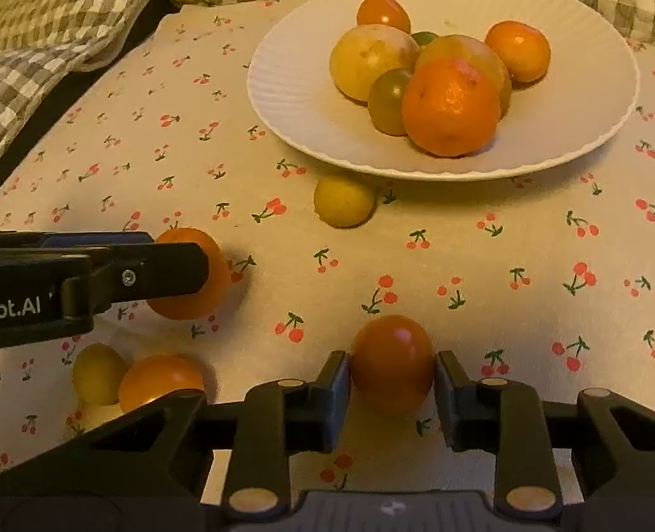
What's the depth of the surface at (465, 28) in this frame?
271 millimeters.
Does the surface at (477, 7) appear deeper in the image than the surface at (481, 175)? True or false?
True.
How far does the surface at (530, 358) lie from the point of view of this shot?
169 millimeters.
